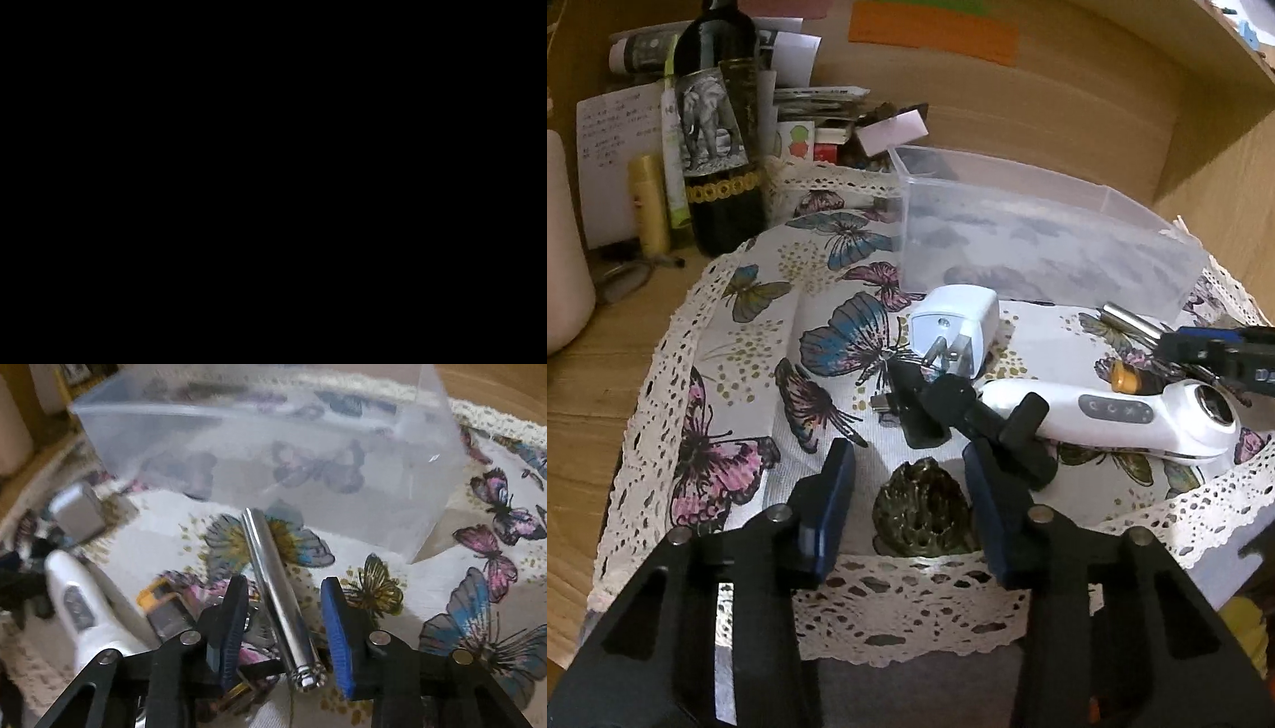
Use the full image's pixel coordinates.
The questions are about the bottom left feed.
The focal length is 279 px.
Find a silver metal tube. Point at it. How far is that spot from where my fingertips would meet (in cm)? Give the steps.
Where the fingertips would meet: at (285, 594), depth ≈ 12.9 cm
Silver metal tube: at (279, 589), depth ≈ 12.7 cm
Ahead = object depth - fingertip depth = 12.7 - 12.9 = -0.2 cm
Right of the fingertips ≈ -0.3 cm
Down from the fingertips ≈ -0.3 cm
Total distance = sqrt(ahead^2 + right^2 + down^2) = sqrt((-0.2)^2 + (-0.3)^2 + (-0.3)^2) = 0.5 cm
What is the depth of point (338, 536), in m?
0.161
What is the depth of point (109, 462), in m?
0.196
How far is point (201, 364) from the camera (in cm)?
27.9
